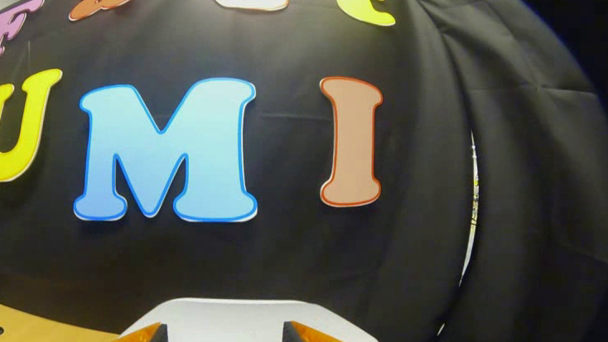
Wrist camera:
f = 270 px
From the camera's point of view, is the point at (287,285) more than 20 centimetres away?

yes

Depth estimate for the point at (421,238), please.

58.7 centimetres

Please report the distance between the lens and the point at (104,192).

37.6 centimetres

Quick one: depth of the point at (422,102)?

61.7 centimetres

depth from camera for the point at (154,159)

40.8 centimetres

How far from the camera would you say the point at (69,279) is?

34.3 centimetres

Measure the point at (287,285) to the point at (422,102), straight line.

59.1 centimetres

